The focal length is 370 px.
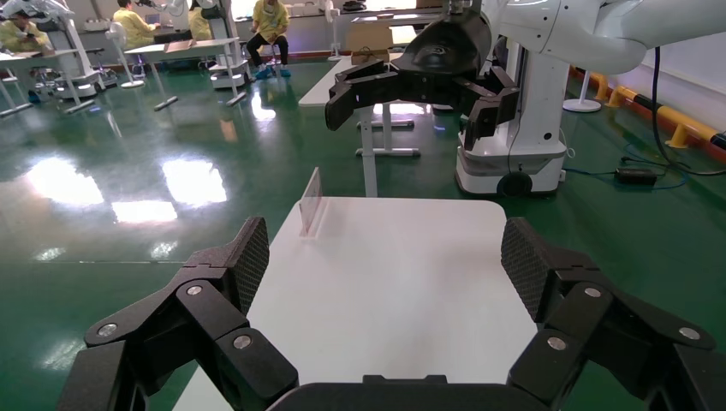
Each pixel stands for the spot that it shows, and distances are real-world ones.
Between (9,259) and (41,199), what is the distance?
616 millimetres

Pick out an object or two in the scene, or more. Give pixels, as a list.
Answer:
- clear plastic sign stand (311, 205)

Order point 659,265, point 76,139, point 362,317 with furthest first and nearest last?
point 76,139 → point 659,265 → point 362,317

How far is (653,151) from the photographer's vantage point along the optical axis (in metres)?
2.306

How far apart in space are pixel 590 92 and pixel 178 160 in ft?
10.461

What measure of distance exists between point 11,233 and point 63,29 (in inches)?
114.22

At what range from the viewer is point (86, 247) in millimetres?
1897

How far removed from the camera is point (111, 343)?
8.7 cm

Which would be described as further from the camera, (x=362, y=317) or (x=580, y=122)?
(x=580, y=122)

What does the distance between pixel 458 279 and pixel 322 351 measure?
31.4cm

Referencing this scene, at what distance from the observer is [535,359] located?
79 mm

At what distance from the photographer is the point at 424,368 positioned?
1.937ft

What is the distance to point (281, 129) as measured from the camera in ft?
10.448

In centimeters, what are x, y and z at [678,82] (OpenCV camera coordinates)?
(189.9, -77.0, 222.8)

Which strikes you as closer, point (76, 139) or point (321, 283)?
point (321, 283)

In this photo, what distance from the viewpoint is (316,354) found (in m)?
0.603

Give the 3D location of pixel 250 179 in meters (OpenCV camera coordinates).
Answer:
(-0.755, -0.204, 2.480)

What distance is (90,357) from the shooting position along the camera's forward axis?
82mm
